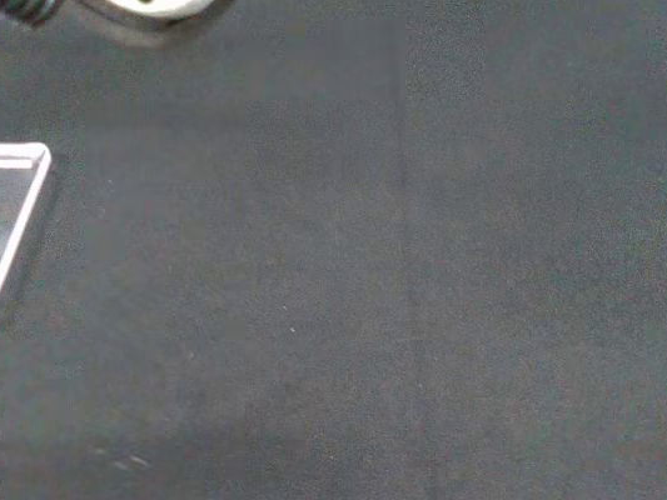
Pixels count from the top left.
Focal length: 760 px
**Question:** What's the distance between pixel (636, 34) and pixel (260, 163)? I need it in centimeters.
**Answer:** 24.0 centimeters

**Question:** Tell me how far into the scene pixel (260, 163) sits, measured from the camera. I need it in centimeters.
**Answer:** 36.8 centimeters

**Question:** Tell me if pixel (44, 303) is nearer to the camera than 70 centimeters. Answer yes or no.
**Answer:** yes

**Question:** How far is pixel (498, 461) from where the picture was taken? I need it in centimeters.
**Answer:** 25.7 centimeters

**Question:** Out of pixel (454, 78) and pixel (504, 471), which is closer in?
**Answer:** pixel (504, 471)

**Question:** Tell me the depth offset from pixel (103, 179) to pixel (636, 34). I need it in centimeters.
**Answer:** 8.7 centimeters

